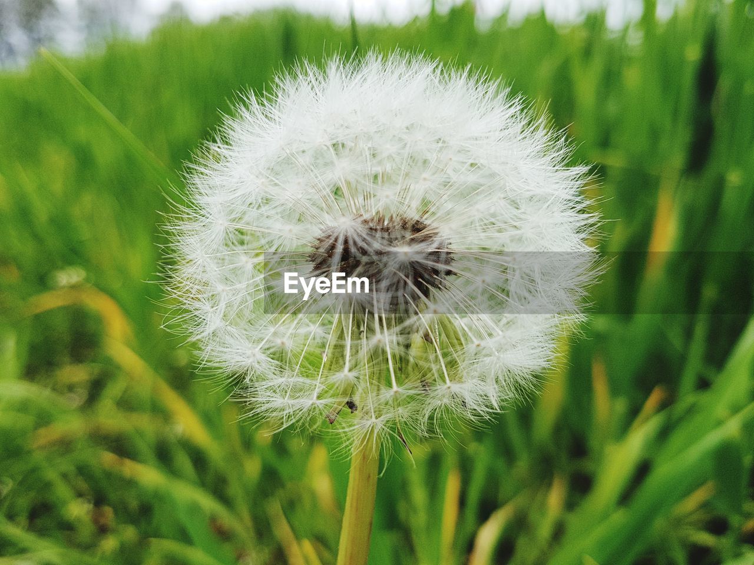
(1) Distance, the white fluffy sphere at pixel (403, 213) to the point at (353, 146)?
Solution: 1.1cm.
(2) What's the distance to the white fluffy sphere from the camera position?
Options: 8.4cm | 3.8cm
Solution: 8.4cm
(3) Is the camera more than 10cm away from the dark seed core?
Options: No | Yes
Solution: No
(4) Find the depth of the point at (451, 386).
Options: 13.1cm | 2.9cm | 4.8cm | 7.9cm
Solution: 7.9cm
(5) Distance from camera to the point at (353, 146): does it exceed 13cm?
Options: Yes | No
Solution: No
